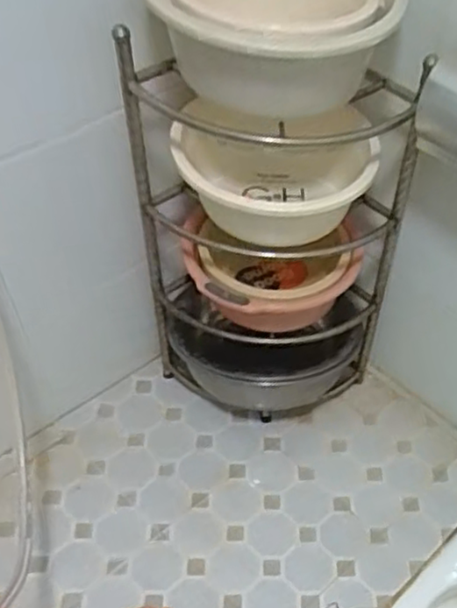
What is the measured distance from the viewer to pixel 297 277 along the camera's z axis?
1389 millimetres

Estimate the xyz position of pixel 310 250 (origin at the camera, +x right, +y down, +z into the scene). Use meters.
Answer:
(0.138, -0.084, 1.148)

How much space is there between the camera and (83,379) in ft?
5.00

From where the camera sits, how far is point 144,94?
1061 mm

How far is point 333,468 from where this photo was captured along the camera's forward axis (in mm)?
1344

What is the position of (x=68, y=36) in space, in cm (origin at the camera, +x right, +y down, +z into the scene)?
(-24.2, -40.8, 123.0)

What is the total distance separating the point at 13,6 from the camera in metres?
1.18

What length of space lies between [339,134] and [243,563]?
75.6cm

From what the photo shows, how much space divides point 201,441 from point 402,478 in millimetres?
429

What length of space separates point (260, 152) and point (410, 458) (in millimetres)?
668

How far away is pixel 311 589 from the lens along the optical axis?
115.1 cm

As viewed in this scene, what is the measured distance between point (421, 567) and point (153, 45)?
3.291 ft

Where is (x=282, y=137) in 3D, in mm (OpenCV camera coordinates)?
(81, -222, 995)

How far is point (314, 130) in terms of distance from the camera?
1.00 metres

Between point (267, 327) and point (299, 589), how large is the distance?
49.5cm

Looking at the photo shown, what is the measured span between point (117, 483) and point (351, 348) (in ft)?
1.76

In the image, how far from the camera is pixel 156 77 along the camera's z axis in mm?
1133

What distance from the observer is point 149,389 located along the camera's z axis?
4.945 feet
